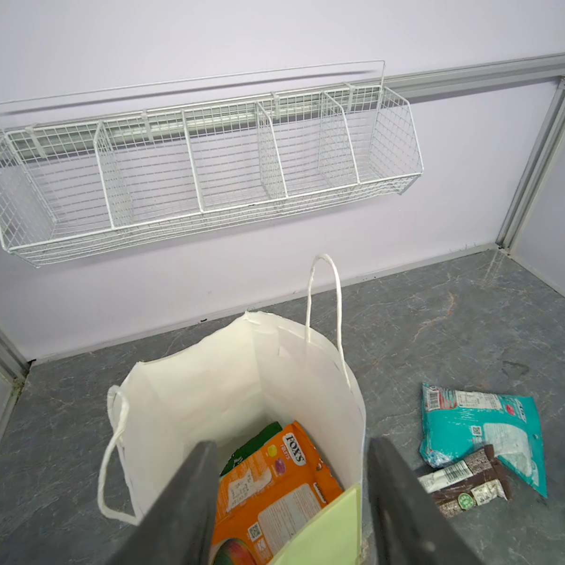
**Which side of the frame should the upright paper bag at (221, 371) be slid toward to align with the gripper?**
right

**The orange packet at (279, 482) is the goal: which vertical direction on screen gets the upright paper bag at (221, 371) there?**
down

